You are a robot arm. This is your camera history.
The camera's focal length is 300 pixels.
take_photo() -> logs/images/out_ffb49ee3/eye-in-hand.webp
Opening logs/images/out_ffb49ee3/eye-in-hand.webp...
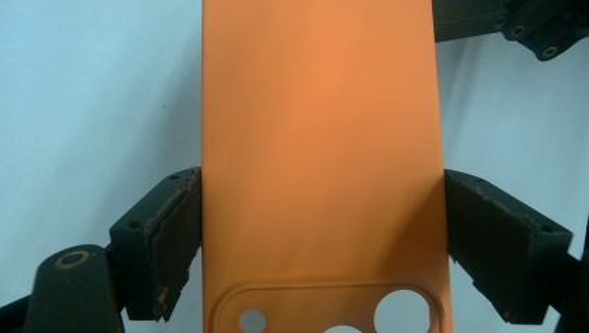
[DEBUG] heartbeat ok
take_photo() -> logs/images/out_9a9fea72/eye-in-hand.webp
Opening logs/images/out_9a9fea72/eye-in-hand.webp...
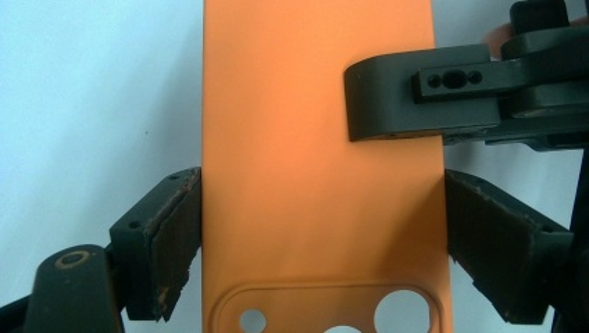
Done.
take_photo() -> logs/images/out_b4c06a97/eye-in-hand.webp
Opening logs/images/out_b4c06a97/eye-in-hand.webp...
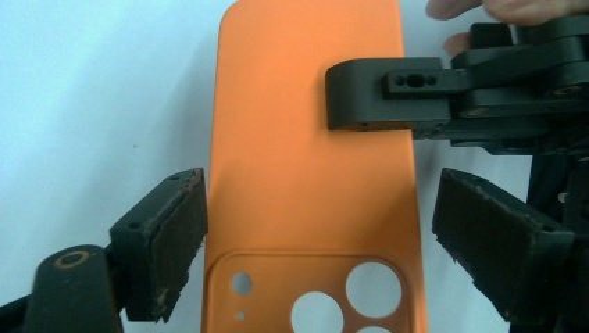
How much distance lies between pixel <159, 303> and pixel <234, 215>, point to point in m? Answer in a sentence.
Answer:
I'd say 0.027 m.
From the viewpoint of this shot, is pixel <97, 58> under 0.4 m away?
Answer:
Yes.
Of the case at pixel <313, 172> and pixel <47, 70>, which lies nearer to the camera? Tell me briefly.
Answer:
the case at pixel <313, 172>
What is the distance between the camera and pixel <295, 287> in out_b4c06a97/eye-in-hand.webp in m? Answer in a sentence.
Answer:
I'd estimate 0.082 m.
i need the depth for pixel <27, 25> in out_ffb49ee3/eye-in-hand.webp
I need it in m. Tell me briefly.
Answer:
Roughly 0.170 m from the viewpoint.
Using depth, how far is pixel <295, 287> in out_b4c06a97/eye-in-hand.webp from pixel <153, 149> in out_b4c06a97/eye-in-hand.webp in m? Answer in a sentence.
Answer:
My estimate is 0.134 m.
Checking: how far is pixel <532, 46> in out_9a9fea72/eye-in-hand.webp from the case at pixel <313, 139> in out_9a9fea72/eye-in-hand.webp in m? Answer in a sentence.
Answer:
That's roughly 0.055 m.
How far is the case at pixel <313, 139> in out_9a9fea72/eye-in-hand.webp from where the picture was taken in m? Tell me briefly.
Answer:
Somewhere near 0.085 m.
